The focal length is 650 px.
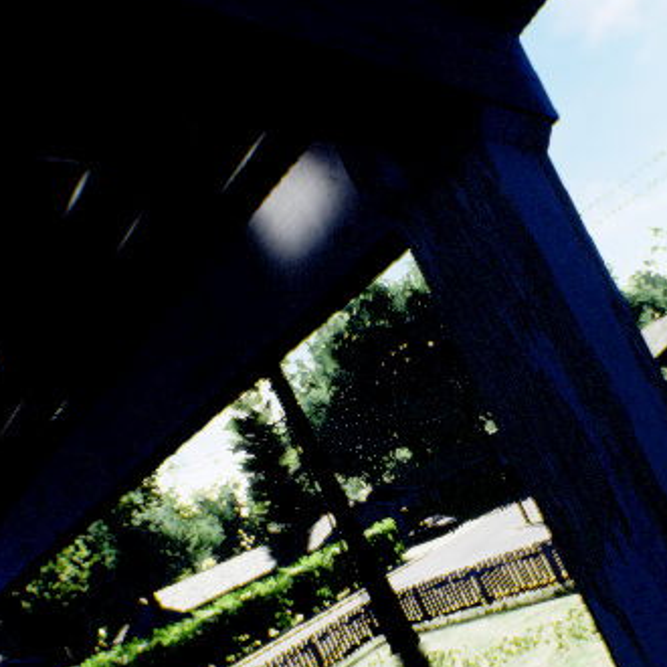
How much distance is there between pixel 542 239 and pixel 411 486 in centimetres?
6893

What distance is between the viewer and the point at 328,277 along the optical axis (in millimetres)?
1633

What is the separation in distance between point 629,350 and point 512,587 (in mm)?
16932

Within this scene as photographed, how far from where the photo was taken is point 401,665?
14588 millimetres

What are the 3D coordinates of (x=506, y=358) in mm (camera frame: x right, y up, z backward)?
(317, -49, -1158)

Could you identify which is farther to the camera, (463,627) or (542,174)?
(463,627)

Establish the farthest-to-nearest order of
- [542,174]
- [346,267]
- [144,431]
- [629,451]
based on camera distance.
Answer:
[144,431]
[346,267]
[542,174]
[629,451]

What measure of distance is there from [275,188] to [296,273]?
214 mm

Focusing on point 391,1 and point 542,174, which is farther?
point 542,174

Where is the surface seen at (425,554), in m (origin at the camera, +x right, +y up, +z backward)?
(5.90, -14.21, -39.40)

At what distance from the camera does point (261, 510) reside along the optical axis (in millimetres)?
73731

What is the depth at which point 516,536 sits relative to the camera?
2818 centimetres

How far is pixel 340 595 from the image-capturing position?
40.6 meters

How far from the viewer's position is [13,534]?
3.54 m

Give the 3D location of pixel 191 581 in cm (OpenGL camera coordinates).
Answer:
(-1187, -2092, -5340)

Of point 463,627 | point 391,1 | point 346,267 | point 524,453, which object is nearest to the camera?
point 391,1

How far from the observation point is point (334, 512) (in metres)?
17.7

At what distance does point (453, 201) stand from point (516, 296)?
0.21 m

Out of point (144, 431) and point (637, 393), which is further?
point (144, 431)

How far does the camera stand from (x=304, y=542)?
180 feet

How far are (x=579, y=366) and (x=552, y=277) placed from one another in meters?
0.16

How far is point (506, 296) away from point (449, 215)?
0.62 feet

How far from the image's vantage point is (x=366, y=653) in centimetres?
1847
